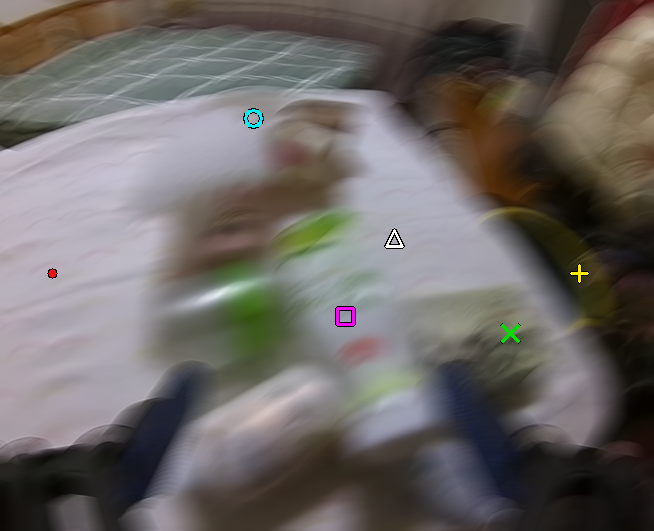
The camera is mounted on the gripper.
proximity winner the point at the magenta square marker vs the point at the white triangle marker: the point at the magenta square marker
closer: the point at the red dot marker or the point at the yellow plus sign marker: the point at the red dot marker
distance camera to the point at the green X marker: 19.9 cm
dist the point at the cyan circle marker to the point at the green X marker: 24.6 cm
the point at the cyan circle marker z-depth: 23.2 cm
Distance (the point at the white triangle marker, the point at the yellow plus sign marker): 39.7 cm
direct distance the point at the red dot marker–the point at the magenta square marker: 23.6 cm
